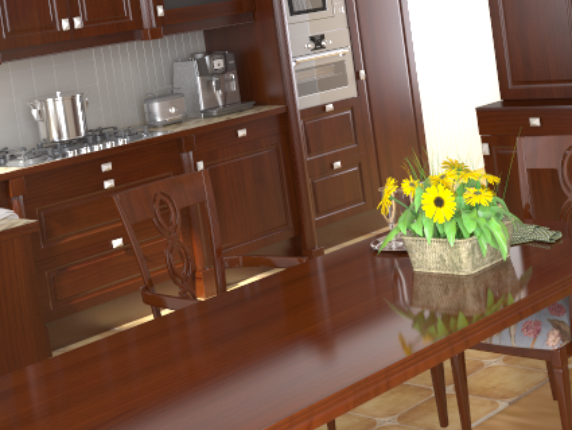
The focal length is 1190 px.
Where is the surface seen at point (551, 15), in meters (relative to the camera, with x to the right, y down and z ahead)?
(1.11, -0.83, 4.89)

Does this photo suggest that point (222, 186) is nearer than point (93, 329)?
No

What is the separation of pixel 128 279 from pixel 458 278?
10.4 ft

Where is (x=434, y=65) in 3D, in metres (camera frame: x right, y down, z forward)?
(0.98, -0.98, 7.83)

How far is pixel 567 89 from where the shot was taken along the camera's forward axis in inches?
194

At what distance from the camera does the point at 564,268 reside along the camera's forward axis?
8.47ft

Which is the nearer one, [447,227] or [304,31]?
[447,227]

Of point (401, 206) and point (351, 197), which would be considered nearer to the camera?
point (401, 206)

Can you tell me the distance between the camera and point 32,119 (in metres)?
5.90

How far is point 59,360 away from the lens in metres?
2.53

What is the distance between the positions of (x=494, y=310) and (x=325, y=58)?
4135 millimetres

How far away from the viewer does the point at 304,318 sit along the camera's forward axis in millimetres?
2538

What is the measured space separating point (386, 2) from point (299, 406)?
193 inches

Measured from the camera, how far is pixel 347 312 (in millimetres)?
2534

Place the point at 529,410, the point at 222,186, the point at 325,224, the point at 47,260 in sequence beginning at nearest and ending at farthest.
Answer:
the point at 529,410 < the point at 47,260 < the point at 222,186 < the point at 325,224

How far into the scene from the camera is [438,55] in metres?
7.85

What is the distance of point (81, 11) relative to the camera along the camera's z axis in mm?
5504

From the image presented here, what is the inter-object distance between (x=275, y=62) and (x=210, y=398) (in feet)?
13.6

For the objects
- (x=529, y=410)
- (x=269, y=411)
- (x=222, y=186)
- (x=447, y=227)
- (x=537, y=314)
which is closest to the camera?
(x=269, y=411)

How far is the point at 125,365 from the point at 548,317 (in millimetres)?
1051

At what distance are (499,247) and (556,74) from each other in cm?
254

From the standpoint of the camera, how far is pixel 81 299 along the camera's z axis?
18.0 feet

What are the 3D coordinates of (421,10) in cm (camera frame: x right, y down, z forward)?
(89, -134, 772)
